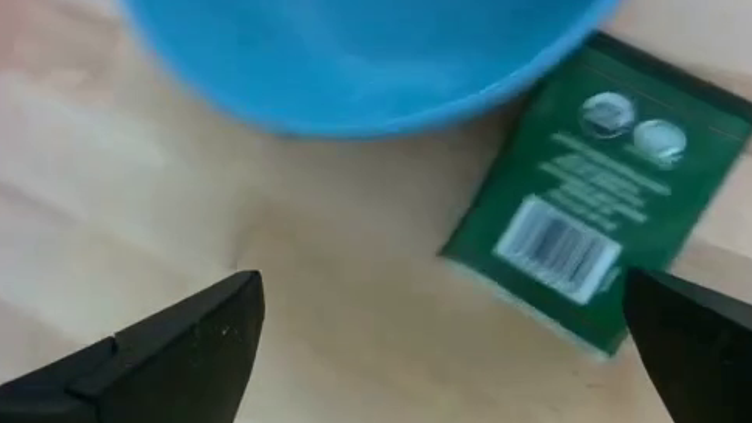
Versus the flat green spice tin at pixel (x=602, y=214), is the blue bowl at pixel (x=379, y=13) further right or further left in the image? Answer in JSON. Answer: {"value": "left"}
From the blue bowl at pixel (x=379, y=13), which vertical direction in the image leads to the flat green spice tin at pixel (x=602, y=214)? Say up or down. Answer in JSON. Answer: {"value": "down"}
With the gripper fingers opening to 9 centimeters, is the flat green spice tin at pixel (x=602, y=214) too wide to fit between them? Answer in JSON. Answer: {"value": false}
